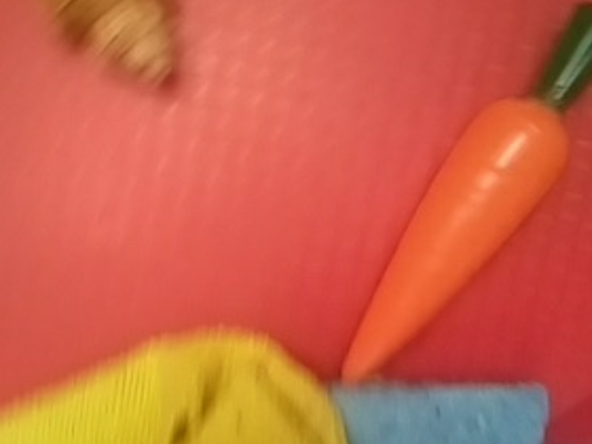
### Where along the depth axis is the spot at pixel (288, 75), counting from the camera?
21.1 cm.

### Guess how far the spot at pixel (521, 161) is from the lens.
19.6 cm.

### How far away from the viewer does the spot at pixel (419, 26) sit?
21.5 cm.

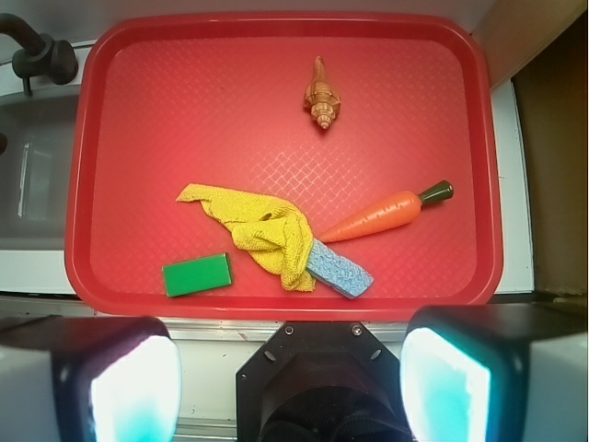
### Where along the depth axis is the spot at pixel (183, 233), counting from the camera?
28.1 cm.

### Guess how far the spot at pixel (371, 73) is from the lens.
29.5 cm.

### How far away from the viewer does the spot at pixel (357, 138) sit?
28.9 cm.

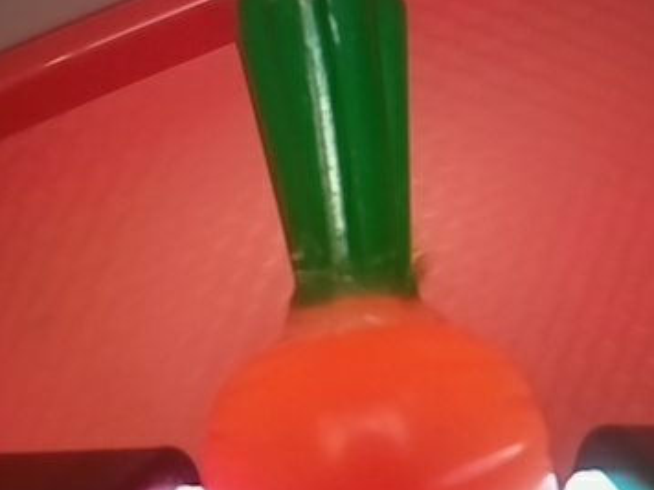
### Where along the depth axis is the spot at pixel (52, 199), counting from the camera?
18.8 cm.

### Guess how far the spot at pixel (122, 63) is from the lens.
18.6 cm.

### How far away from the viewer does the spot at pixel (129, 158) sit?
18.9 cm.

